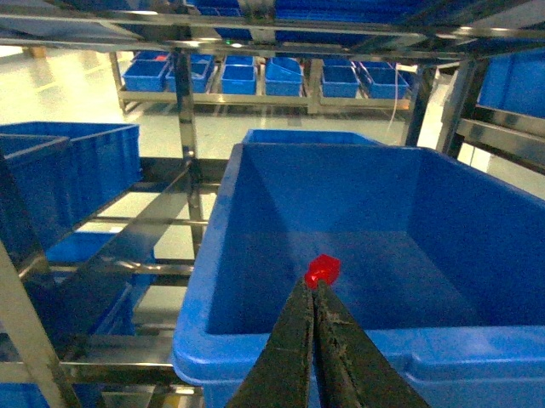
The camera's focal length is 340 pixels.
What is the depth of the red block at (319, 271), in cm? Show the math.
Real size ≈ 4.9 cm
Edges: (308, 267), (337, 278)
Apparent size = √((337 − 308)² + (278 − 267)²) = 31 px
Distance = focal length × real size / apparent size = 340 × 4.9 / 31 = 53.7 cm
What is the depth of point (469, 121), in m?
0.891
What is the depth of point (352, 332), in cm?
7.6
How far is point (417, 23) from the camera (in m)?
0.474
